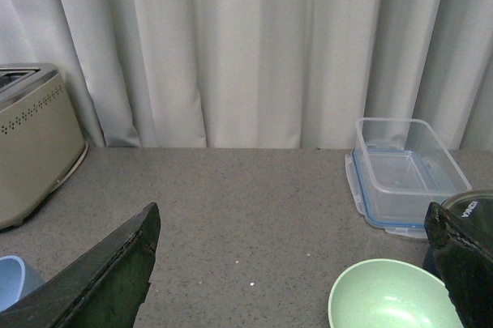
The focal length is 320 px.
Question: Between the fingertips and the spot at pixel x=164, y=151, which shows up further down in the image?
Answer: the fingertips

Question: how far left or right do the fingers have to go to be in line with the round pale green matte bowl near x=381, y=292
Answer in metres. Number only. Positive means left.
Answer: -0.126

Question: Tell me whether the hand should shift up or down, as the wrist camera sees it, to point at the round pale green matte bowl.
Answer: down

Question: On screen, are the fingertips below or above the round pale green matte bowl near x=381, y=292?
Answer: above

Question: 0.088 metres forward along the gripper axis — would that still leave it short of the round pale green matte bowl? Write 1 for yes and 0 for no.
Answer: 1

